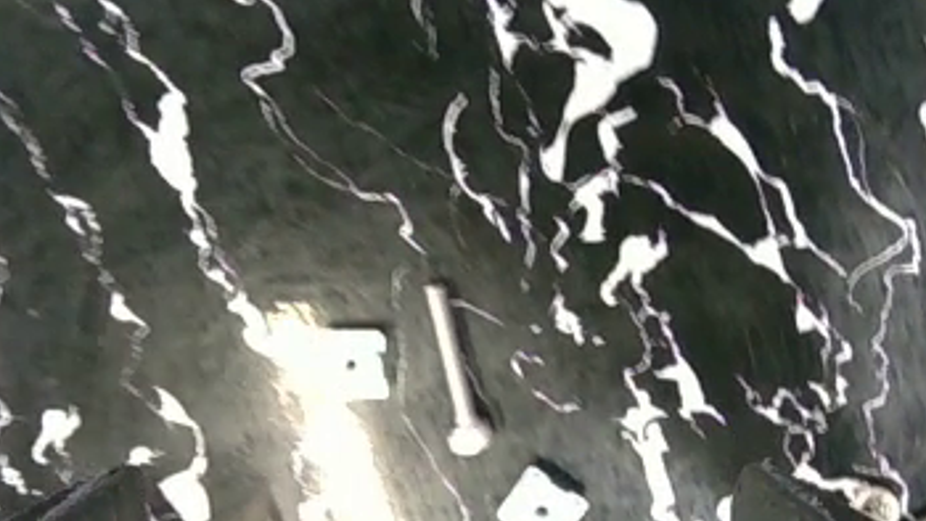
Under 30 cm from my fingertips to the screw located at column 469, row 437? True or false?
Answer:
true
